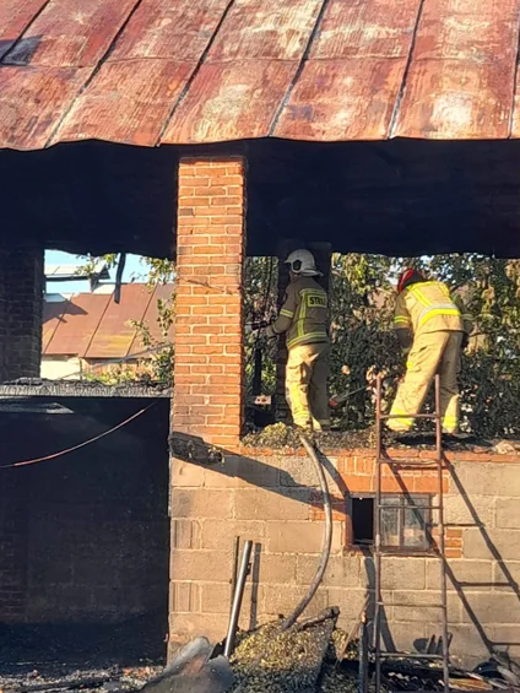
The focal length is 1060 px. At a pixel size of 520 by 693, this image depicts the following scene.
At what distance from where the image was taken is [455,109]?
916 cm

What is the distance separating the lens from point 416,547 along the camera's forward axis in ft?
29.8

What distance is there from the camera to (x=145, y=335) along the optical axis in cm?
2066

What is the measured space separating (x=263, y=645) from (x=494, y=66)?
5.46 m

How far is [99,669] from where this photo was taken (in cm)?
1040

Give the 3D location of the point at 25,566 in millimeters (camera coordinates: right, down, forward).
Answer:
(-2896, 2706, 13024)

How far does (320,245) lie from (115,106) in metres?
3.45

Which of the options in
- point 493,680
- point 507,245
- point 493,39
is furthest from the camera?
point 507,245

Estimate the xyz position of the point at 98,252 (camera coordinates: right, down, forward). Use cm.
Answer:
(-206, -121, 1365)

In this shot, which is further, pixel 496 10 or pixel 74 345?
pixel 74 345

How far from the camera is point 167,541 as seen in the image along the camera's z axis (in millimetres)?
13355

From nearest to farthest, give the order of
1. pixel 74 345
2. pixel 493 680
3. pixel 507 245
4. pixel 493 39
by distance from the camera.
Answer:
pixel 493 680 < pixel 493 39 < pixel 507 245 < pixel 74 345

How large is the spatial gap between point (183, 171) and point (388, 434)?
9.81ft

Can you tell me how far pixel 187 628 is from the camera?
30.2ft

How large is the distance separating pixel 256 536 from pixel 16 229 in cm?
571

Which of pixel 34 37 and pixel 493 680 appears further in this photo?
pixel 34 37

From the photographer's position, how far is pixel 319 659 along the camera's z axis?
321 inches

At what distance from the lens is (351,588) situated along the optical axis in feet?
29.6

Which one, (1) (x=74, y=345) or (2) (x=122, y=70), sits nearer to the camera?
(2) (x=122, y=70)

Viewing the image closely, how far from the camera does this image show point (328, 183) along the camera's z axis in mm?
11288

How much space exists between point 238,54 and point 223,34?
49cm

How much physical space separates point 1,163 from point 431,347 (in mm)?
5189

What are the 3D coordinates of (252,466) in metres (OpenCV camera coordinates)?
(-0.07, 1.05, 9.28)
